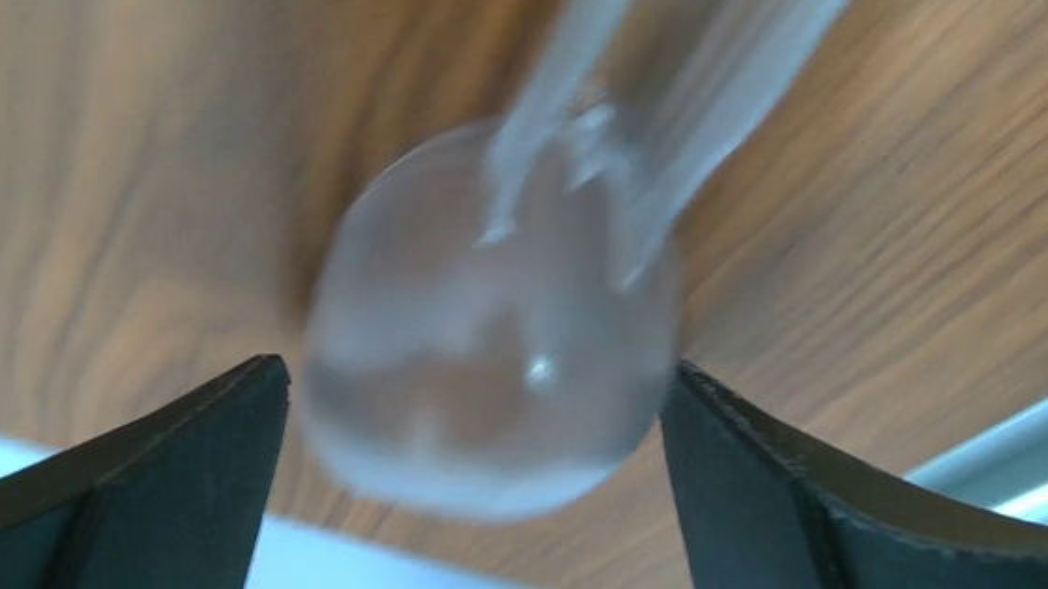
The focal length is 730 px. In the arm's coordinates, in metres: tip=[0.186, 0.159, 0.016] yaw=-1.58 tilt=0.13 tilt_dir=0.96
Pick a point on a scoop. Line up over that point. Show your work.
Scoop: pixel (491, 337)
Spot straight below the gripper: (473, 371)
Error right in the image ≈ 0.005 m
Error up in the image ≈ 0.023 m
Image right, in the arm's axes = (cos(yaw), sin(yaw)) = (cos(-1.58), sin(-1.58)) = (-0.009, -1.000)
Image up, in the arm's axes = (-sin(yaw), cos(yaw)) = (1.000, -0.009)
Move = error right × image right + error up × image up = 0.005 × (-0.009, -1.000) + 0.023 × (1.000, -0.009) = (0.023, -0.005) m
New position = tip + move = (0.186, 0.159) + (0.023, -0.005) = (0.209, 0.154) m
Length of the move = √(0.023² + (-0.005)²) = 0.024 m
Already lined up (within 0.02 m)? 0.024 ≥ 0.02, so no
